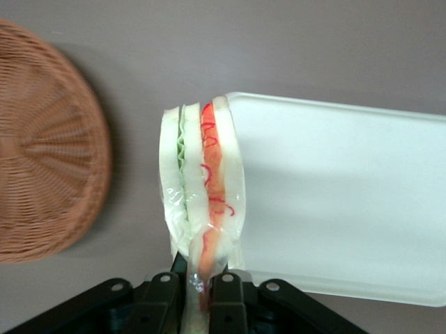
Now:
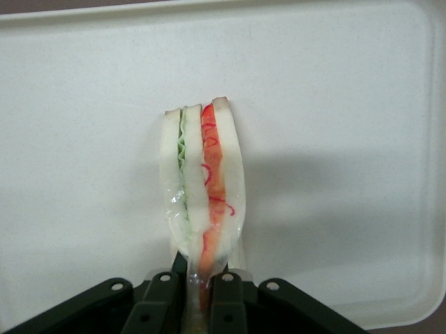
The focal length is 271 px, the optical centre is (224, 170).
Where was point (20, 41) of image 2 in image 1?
[271, 106]
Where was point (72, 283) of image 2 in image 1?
[250, 239]
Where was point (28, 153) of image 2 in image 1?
[253, 163]
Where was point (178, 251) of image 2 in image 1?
on the gripper
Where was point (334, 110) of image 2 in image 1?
[426, 176]
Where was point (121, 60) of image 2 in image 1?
[319, 126]
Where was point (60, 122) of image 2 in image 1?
[276, 150]
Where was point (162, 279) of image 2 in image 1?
on the gripper
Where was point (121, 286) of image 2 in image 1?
on the gripper
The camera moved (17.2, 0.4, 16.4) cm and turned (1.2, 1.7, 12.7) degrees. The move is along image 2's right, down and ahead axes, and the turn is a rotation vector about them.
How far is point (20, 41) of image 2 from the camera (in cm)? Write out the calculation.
In image 1: (271, 106)
Lens distortion: small
Without the rotation = (271, 106) rotated by (-1.2, -1.7, -12.7) degrees = (248, 104)
Shift in x = 248 - 20 = 228 px
Pixels from centre = 248 - 224 = 24 px
Depth = (focal length * move right - pixels from centre * move ahead) / shift = (271 * 17.2 - 24 * 16.4) / 228 = (4661.2 - 393.6) / 228 = 4267.6 / 228 = 18.7 cm
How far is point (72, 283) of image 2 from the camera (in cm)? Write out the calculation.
In image 1: (250, 239)
Lens distortion: small
Without the rotation = (250, 239) rotated by (-1.2, -1.7, -12.7) degrees = (257, 238)
Shift in x = 257 - 72 = 185 px
Pixels from centre = 257 - 224 = 33 px
Depth = (focal length * move right - pixels from centre * move ahead) / shift = (271 * 17.2 - 33 * 16.4) / 185 = (4661.2 - 541.2) / 185 = 4120 / 185 = 22.3 cm
